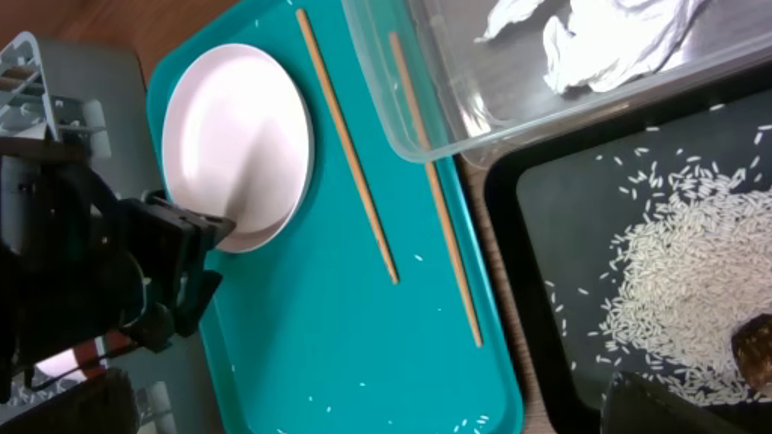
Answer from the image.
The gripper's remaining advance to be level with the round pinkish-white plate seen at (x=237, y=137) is 15 inches.
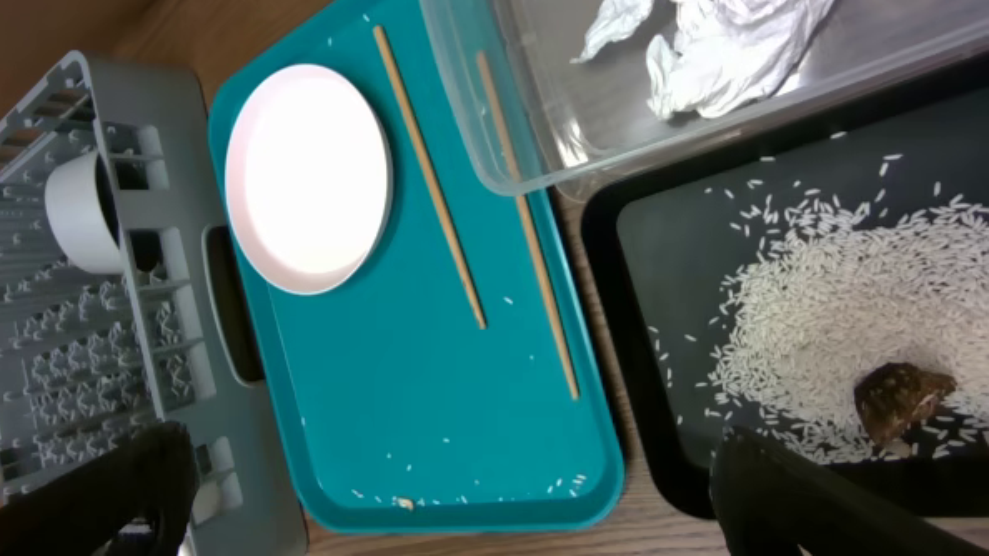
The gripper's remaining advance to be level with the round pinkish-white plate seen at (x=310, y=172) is 15 inches.
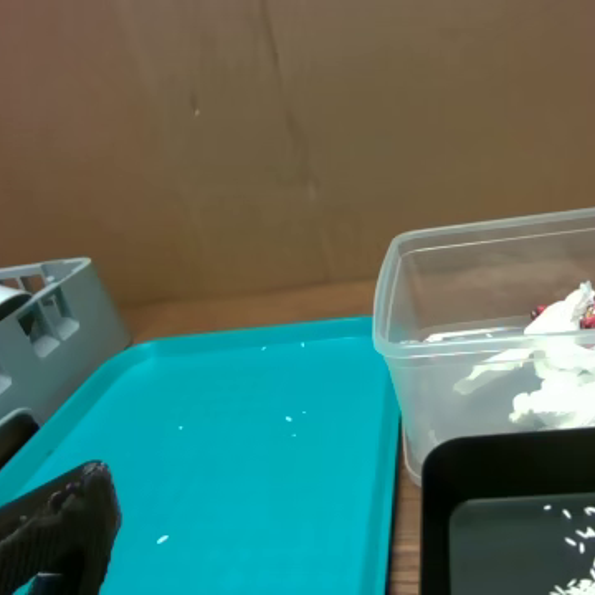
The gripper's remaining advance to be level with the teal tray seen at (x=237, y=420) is 11 inches.
